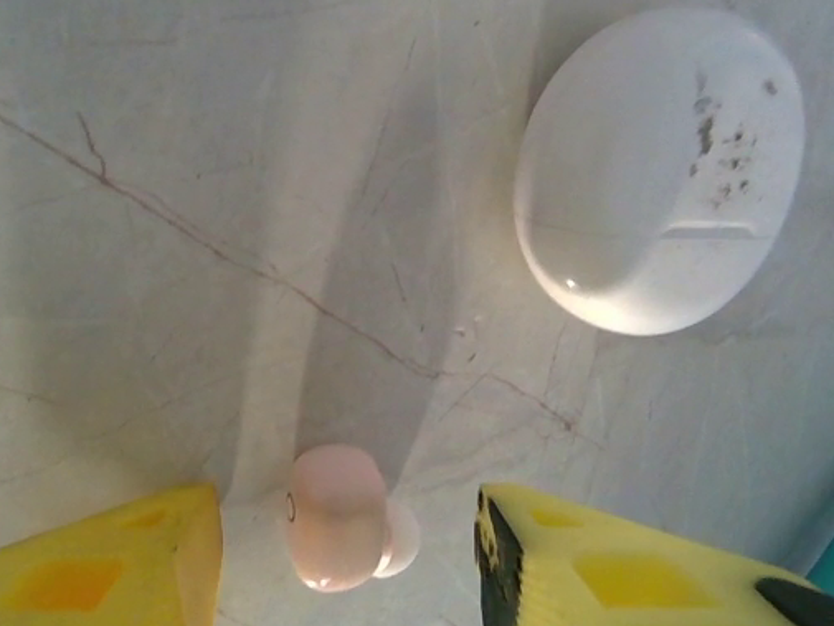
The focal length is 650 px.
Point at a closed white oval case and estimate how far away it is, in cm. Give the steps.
Location: (659, 172)
Edges: (598, 327), (717, 10)
Size in pixels = sqrt((717 - 598)^2 + (327 - 10)^2) = 339 px
Real size ≈ 4.8 cm
Distance from the camera = focal length * real size / size in pixels = 650 * 4.8 / 339 = 9.2 cm
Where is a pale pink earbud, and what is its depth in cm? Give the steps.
Location: (337, 516)
Edges: (323, 446), (366, 580)
Size in pixels = sqrt((366 - 323)^2 + (580 - 446)^2) = 141 px
Real size ≈ 2.0 cm
Distance from the camera = focal length * real size / size in pixels = 650 * 2.0 / 141 = 9.2 cm
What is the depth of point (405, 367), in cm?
10.3
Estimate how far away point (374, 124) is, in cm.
8.9
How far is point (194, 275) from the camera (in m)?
0.08
